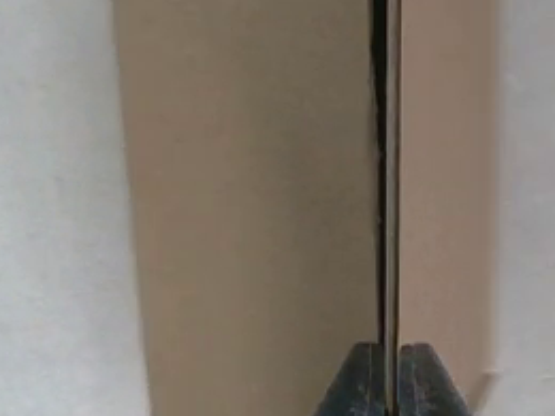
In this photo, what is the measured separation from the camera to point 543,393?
275 millimetres

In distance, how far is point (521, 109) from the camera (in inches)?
10.67

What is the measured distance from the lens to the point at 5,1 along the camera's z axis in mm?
265

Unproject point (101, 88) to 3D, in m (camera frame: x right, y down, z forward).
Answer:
(-0.047, -0.032, 0.266)

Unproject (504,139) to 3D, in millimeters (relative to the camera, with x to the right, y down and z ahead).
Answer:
(68, -20, 271)

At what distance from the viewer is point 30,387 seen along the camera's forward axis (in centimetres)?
26.9

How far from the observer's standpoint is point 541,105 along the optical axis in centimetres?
27.1

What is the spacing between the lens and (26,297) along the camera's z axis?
0.878 feet

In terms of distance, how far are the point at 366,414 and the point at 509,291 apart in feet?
0.58

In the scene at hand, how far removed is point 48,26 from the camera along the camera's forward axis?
0.27m

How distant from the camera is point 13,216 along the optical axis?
26.7 cm

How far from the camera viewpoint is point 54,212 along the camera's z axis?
0.876ft

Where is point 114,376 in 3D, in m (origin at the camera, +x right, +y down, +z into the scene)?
(-0.045, 0.048, 0.269)
